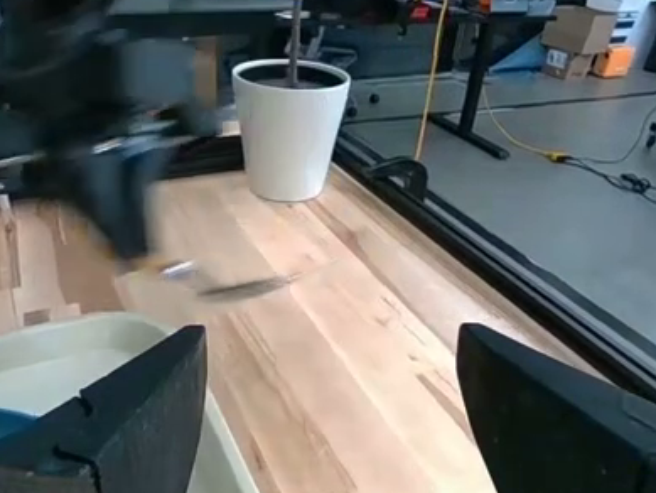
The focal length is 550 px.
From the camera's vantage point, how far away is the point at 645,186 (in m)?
3.09

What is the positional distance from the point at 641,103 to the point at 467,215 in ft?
9.38

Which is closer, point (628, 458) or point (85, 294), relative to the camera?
point (628, 458)

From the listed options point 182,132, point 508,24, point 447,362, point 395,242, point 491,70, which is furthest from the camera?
point 491,70

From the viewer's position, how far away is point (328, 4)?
2.30 metres

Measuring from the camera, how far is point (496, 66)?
15.581 ft

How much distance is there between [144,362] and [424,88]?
4163mm

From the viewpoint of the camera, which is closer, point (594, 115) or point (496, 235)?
point (496, 235)

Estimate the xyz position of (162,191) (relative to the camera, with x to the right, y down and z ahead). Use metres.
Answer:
(-0.194, -0.064, 0.633)

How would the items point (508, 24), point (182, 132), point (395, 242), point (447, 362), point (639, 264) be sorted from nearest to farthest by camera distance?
1. point (182, 132)
2. point (447, 362)
3. point (395, 242)
4. point (639, 264)
5. point (508, 24)

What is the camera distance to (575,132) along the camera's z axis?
149.91 inches

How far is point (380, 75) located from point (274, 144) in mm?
3425

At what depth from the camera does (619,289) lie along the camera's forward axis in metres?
2.20

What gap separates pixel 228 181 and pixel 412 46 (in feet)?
11.45

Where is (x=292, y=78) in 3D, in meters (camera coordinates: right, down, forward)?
(-0.040, -0.187, 0.613)

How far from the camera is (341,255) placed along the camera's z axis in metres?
0.56

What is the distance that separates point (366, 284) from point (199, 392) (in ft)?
1.39

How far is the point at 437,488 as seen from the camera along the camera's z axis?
33.7 cm

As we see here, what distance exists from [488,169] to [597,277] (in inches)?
40.82

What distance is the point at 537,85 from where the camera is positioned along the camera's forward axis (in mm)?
4730

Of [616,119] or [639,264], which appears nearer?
[639,264]

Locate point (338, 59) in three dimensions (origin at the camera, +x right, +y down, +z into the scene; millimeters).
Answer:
(58, -1201, 3571)

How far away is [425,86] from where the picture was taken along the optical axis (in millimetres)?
4041
